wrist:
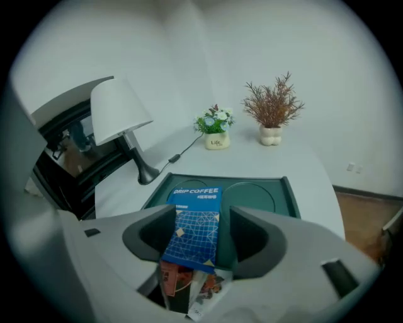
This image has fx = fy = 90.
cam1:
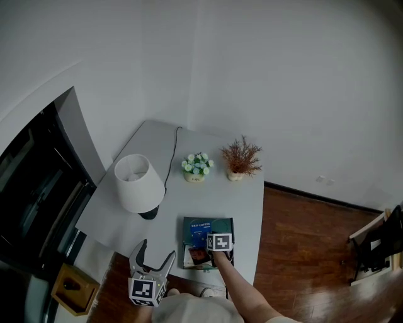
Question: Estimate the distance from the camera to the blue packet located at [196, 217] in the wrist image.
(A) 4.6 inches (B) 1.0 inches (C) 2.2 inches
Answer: (A)

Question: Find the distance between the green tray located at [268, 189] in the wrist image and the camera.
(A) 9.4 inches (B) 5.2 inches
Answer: (B)

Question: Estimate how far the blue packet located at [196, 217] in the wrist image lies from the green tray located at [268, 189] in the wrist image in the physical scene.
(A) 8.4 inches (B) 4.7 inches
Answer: (B)

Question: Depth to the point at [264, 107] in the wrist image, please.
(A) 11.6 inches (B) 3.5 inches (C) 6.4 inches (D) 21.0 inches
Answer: (A)

